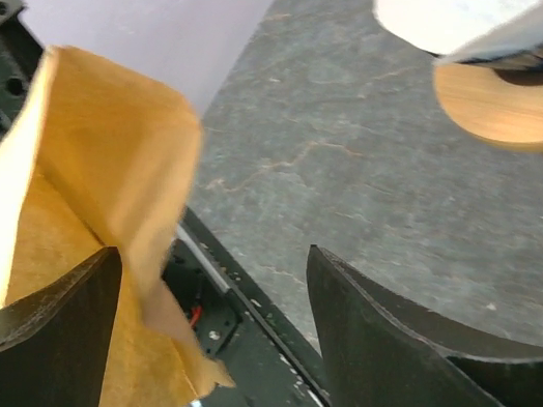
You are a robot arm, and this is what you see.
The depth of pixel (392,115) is 47.4 centimetres.
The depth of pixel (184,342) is 14.5 centimetres.
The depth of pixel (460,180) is 39.7 centimetres.
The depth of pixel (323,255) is 13.6 centimetres.
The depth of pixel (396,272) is 40.4 centimetres.
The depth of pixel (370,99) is 50.4 centimetres.
